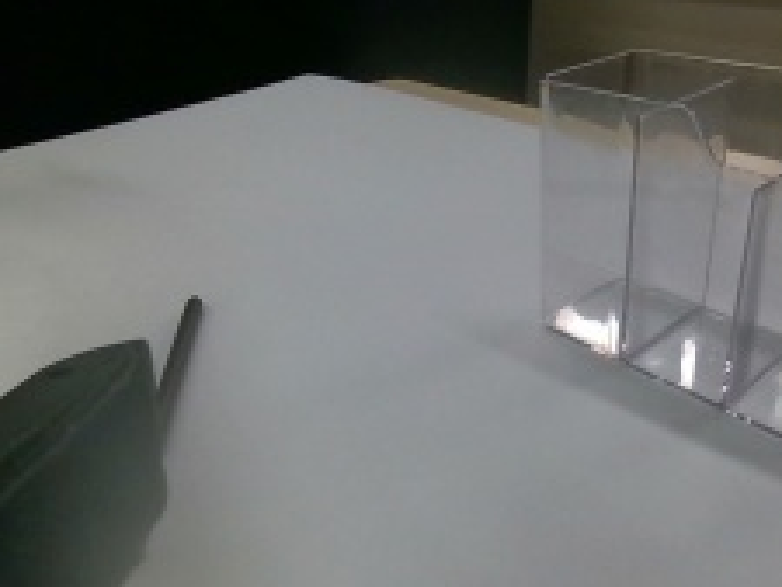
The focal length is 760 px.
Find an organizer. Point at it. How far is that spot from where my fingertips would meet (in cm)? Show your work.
Where the fingertips would meet: at (516, 373), depth ≈ 11.2 cm
Organizer: at (759, 189), depth ≈ 21.3 cm
Ahead = object depth - fingertip depth = 21.3 - 11.2 = 10.1 cm
Right of the fingertips ≈ 7.7 cm
Down from the fingertips ≈ -4.5 cm
Total distance = sqrt(ahead^2 + right^2 + down^2) = sqrt(10.1^2 + 7.7^2 + (-4.5)^2) = 13.5 cm
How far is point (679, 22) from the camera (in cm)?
156.5
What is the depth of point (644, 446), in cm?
24.3
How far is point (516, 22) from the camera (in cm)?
142.0
